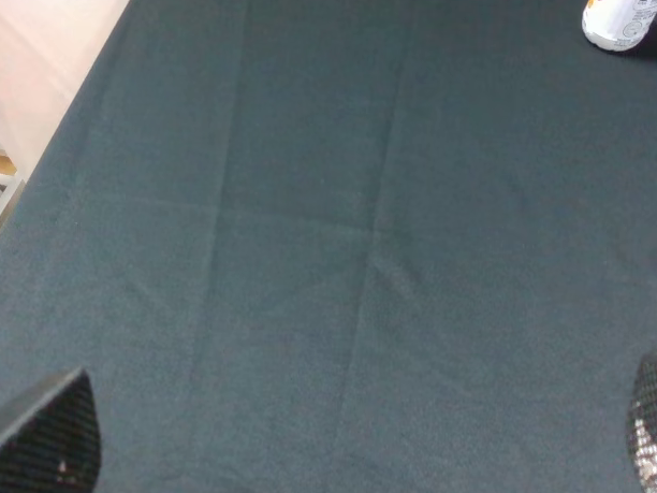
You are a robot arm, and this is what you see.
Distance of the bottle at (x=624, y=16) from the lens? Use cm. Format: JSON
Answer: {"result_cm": 49}
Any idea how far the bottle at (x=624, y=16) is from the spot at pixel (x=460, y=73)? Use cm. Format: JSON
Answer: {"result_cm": 13}
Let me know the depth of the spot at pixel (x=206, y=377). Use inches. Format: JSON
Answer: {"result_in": 15}
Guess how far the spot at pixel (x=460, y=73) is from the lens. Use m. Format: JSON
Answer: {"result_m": 0.50}
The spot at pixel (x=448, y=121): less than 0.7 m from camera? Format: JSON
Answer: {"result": true}
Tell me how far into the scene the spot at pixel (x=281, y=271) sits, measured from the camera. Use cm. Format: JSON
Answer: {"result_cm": 41}
